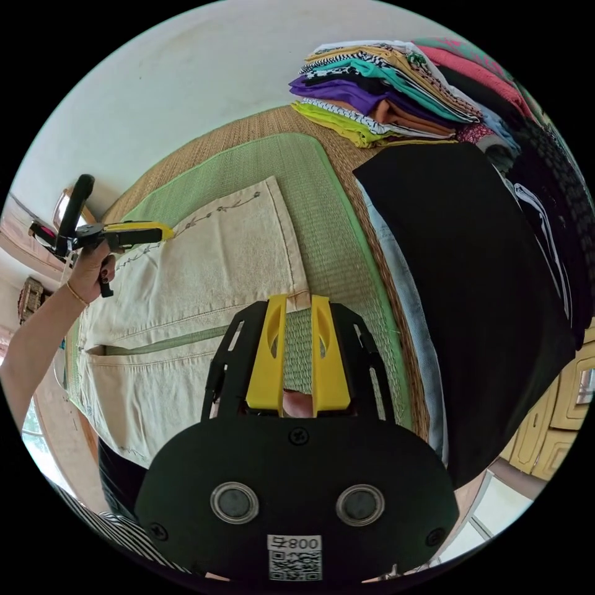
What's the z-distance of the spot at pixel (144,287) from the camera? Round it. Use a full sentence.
The estimated depth of the spot at pixel (144,287) from the camera is 0.24 metres.
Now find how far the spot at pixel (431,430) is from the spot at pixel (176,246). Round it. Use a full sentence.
The actual distance between the spot at pixel (176,246) and the spot at pixel (431,430) is close to 0.44 metres.
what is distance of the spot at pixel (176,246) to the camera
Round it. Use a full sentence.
The spot at pixel (176,246) has a depth from the camera of 0.25 metres.
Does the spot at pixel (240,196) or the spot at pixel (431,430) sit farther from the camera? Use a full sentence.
Ranking the spot at pixel (240,196) and the spot at pixel (431,430) by depth, the farther comes out as the spot at pixel (240,196).
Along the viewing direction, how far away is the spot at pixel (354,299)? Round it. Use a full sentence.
Looking through the camera, the spot at pixel (354,299) is about 0.18 metres away.
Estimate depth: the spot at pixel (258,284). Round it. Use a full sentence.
By my estimate, the spot at pixel (258,284) is 0.20 metres from the camera.
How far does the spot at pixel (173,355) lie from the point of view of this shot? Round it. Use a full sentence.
By my estimate, the spot at pixel (173,355) is 0.20 metres from the camera.
